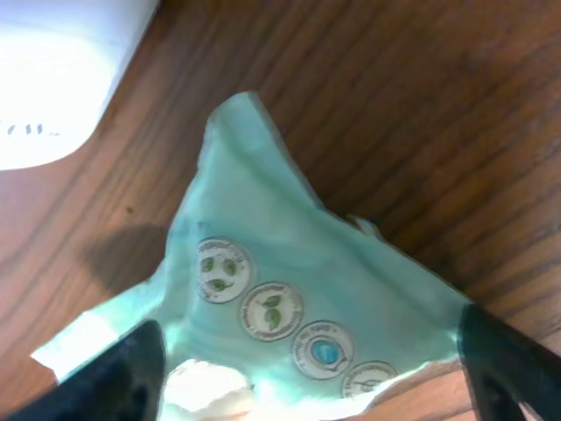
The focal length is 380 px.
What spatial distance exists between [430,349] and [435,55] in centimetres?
6.7

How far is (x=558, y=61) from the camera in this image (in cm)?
7.1

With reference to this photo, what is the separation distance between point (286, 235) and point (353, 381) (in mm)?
38

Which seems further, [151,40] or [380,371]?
[151,40]

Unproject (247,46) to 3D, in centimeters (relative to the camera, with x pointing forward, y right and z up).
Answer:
(10.3, -0.9, 4.4)

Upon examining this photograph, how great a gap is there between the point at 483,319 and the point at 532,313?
0.58 inches

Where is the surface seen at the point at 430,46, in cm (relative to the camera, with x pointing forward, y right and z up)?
(8.2, 3.3, 3.6)

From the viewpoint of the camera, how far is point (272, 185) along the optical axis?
9.7 centimetres

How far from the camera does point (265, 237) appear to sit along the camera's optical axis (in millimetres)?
94

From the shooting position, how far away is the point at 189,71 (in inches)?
4.49

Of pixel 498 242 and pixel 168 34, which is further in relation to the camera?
pixel 168 34

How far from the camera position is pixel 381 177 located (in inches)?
3.75

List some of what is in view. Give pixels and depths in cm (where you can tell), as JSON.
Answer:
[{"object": "white barcode scanner", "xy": [14, 70]}, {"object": "mint-green wipes packet", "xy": [283, 292], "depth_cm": 9.1}]

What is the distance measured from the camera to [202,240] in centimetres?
9.6

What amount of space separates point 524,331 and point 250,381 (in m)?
0.07

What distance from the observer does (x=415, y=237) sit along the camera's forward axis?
0.10 meters

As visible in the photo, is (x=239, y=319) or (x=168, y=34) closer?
(x=239, y=319)

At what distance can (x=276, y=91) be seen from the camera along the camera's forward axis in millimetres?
103
